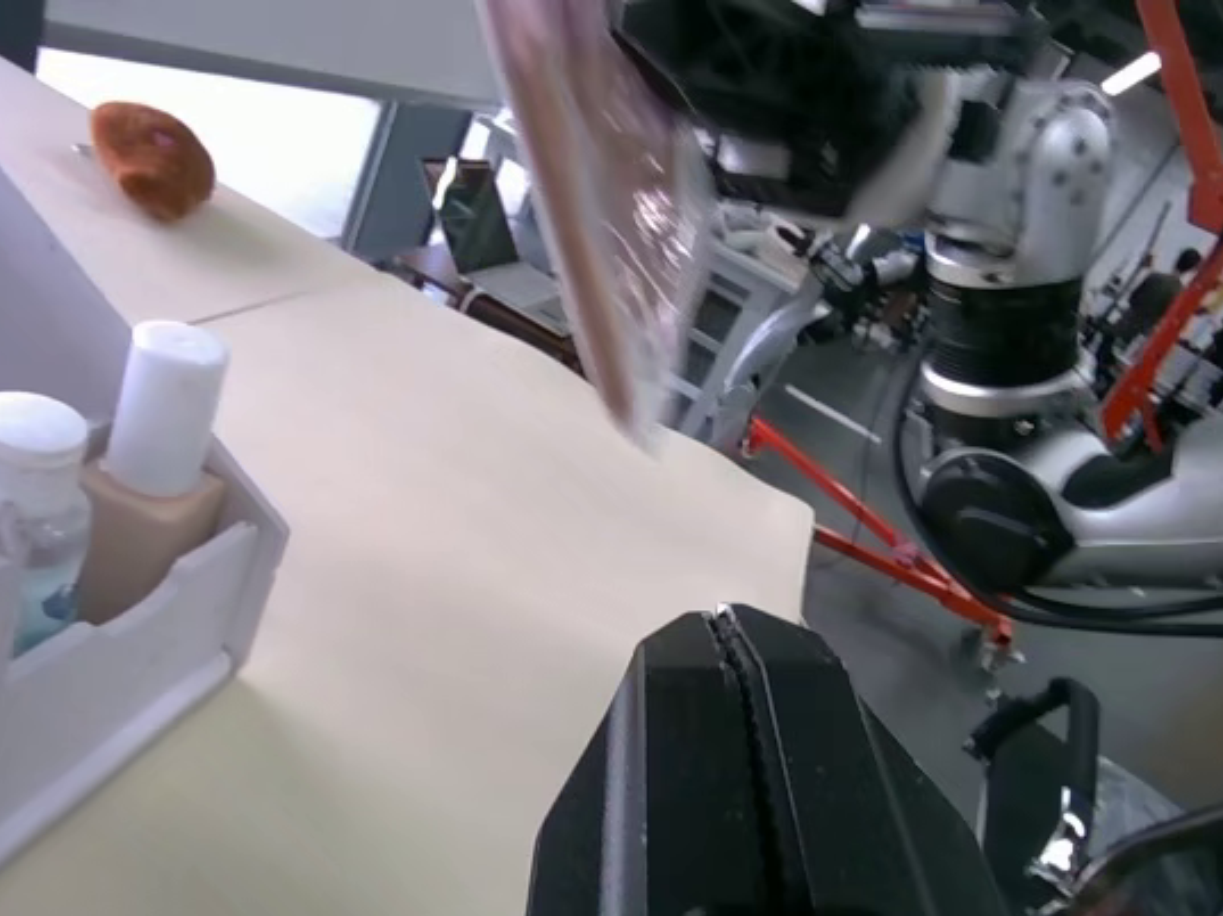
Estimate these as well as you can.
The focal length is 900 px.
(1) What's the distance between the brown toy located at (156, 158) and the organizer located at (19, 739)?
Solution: 50.2 cm.
